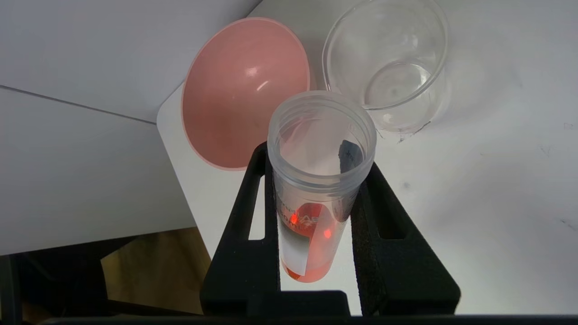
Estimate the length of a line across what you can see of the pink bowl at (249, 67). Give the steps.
Real size ≈ 15.0 cm
Edge pixels: (192, 147), (288, 28)
Size in the image = √((288 - 192)² + (147 - 28)²) = 153 px
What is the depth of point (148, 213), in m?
0.73
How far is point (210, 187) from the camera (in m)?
0.38
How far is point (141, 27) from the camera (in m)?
0.32
